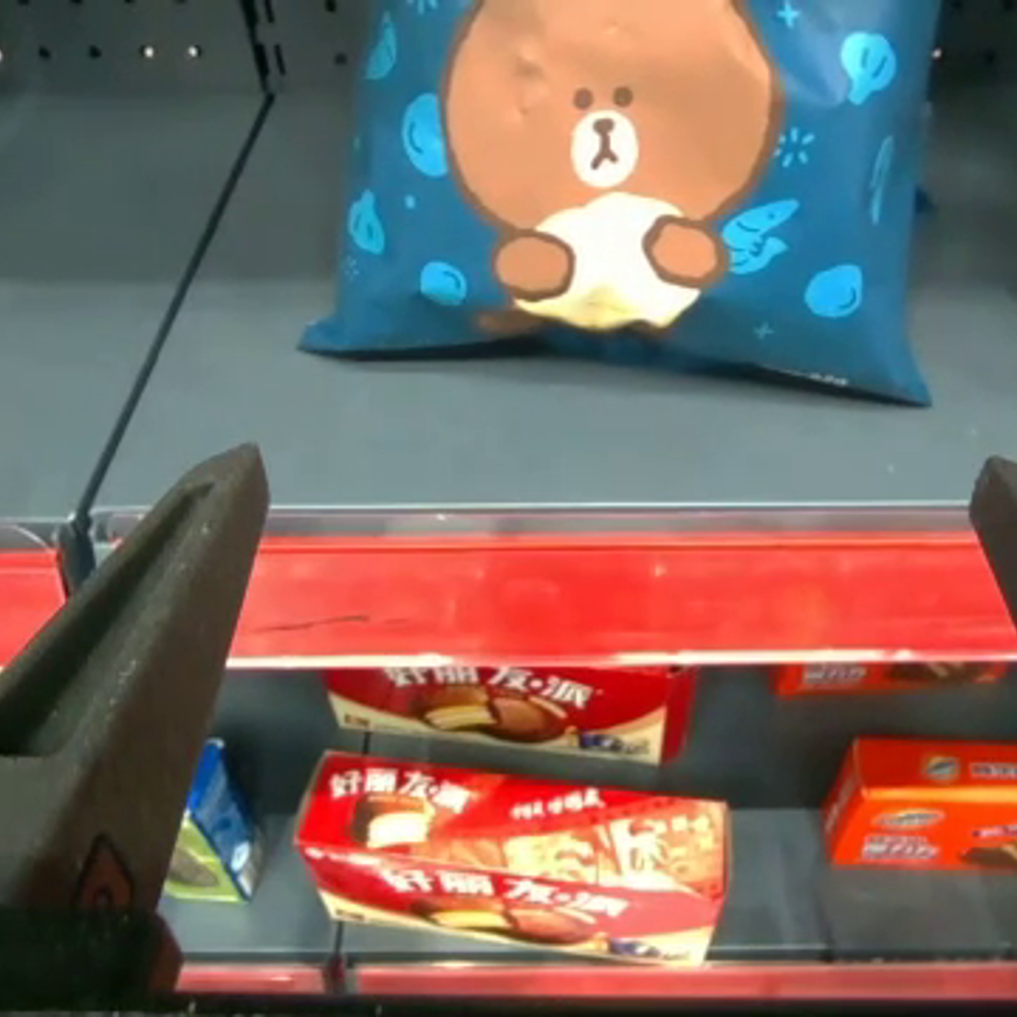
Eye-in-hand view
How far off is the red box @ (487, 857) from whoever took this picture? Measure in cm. The depth is 53.9 centimeters.
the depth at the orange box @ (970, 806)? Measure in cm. Depth: 60.4 centimeters.
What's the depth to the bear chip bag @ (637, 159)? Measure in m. It's roughly 0.251 meters from the lens.
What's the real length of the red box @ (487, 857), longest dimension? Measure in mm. 253 millimeters end to end.
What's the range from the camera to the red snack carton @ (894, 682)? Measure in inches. Around 26.1 inches.
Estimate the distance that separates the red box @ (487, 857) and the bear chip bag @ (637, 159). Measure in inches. That's roughly 16.5 inches.
